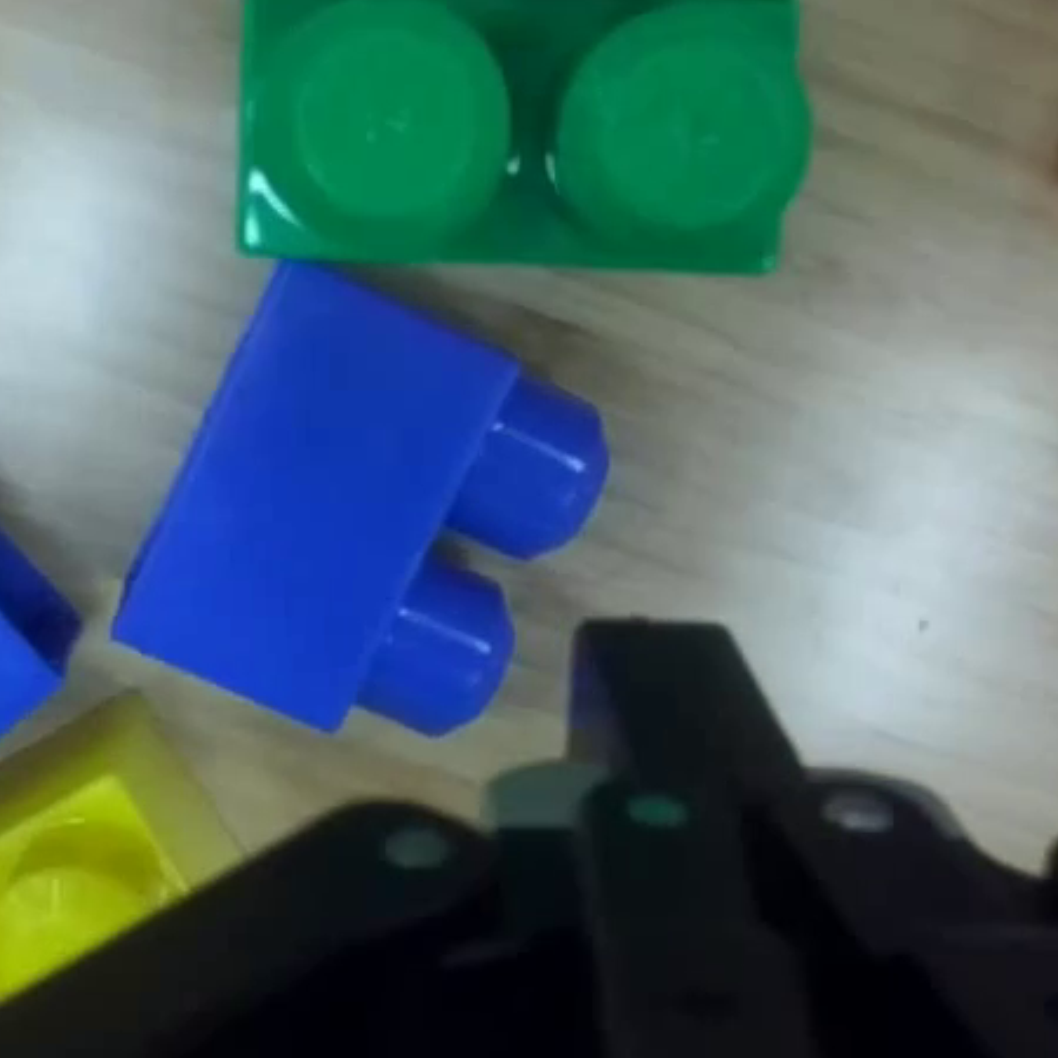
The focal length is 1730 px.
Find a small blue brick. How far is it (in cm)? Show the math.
Pixel: (382, 443)
Endpoints: (280, 710), (459, 335)
Apparent span = sqrt((459 - 280)**2 + (710 - 335)**2) = 416 px
Physical span ~ 6.1 cm
Depth = focal length * physical span / apparent span = 1730 * 6.1 / 416 = 25.4 cm
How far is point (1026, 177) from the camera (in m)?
0.276
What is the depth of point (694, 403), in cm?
28.3
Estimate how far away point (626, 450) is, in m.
0.284
